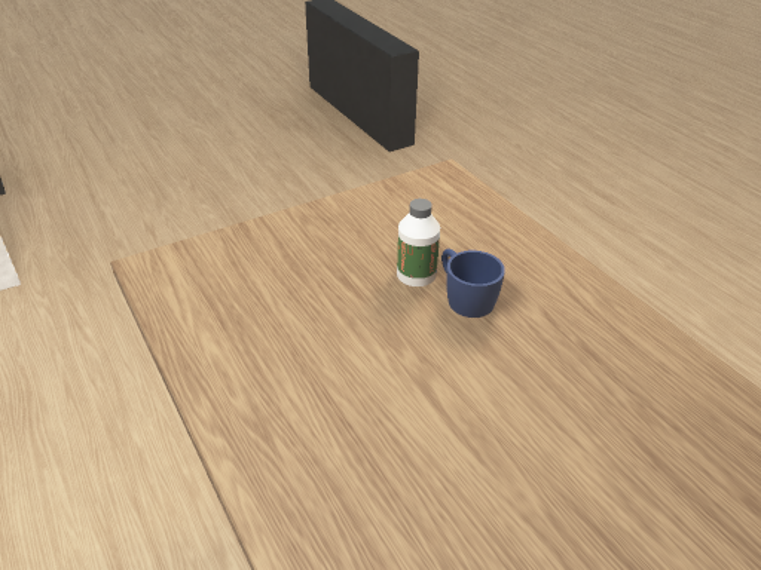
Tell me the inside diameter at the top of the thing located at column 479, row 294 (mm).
69 millimetres
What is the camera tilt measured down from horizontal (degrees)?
40 degrees
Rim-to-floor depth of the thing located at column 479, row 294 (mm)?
54 millimetres
